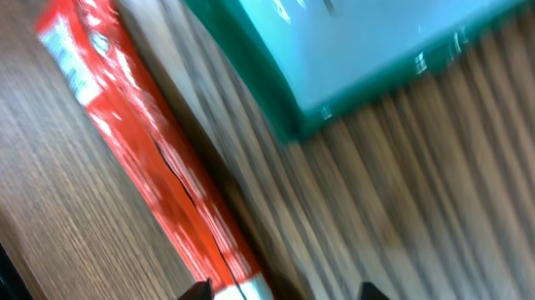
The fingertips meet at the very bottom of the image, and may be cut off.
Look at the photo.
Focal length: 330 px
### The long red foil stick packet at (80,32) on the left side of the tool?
yes

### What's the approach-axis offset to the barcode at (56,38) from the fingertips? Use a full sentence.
In the gripper's forward direction, the gap from the tips to the barcode at (56,38) measures 6.5 cm.

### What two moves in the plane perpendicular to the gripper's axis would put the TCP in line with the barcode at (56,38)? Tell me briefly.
You'd move 8.8 cm left and 6.7 cm up.

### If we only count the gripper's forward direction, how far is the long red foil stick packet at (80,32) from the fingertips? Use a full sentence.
The forward offset of the long red foil stick packet at (80,32) from the gripper's fingertips along the tool axis is 5.9 cm.

